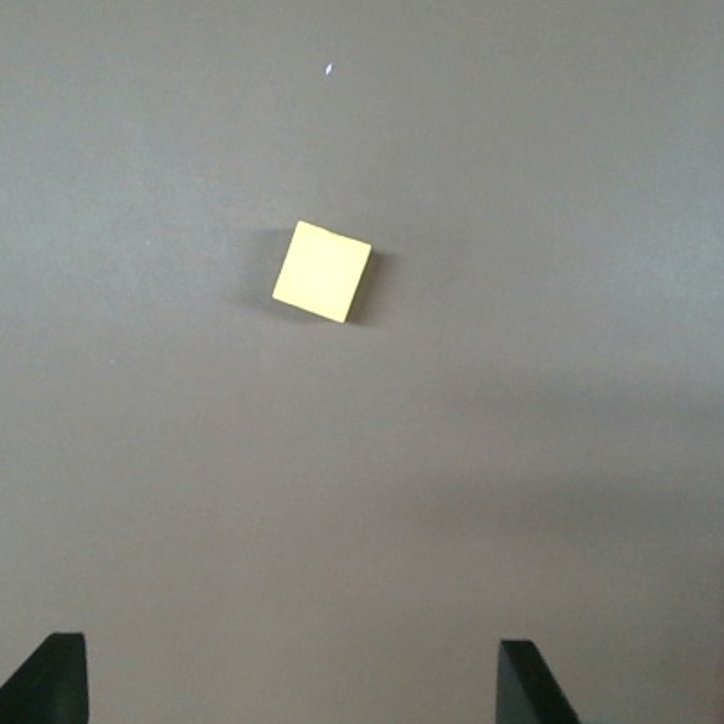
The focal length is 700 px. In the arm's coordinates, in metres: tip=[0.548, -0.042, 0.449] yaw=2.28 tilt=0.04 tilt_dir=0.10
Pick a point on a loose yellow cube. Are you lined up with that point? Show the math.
Loose yellow cube: pixel (323, 272)
Going straight down, the gripper lands at: (339, 419)
Gap right in the image ≈ -0.009 m
Gap up in the image ≈ 0.122 m
Image right, in the arm's axes = (cos(yaw), sin(yaw)) = (cos(2.28), sin(2.28)) = (-0.651, 0.759)
Image up, in the arm's axes = (-sin(yaw), cos(yaw)) = (-0.759, -0.651)
Move = gap right × image right + gap up × image up = -0.009 × (-0.651, 0.759) + 0.122 × (-0.759, -0.651) = (-0.087, -0.086) m
Goal = tip + move = (0.548, -0.042) + (-0.087, -0.086) = (0.461, -0.128) m
Length of the move = √((-0.087)² + (-0.086)²) = 0.122 m
Lined up (within 0.02 m)? 0.122 ≥ 0.02, so no
